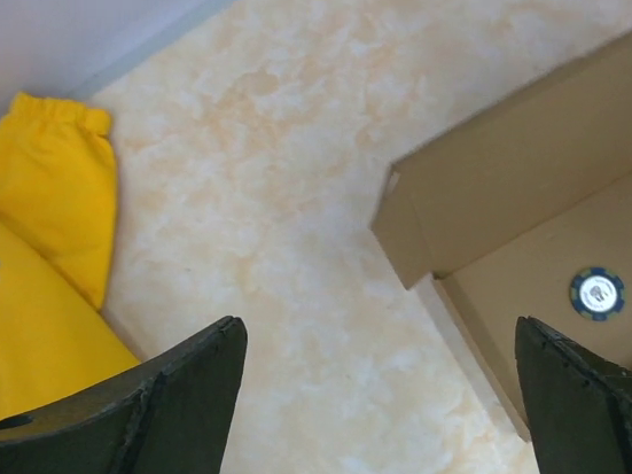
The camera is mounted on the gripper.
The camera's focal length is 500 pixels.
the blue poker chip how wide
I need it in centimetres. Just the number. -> 3.9
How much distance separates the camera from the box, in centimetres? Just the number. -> 33.7
